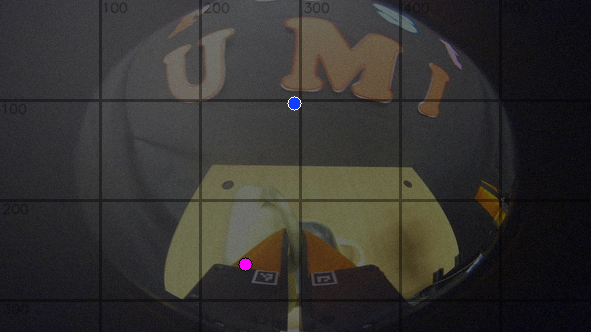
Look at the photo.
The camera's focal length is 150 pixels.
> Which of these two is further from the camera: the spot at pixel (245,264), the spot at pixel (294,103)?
The spot at pixel (294,103) sits farther back.
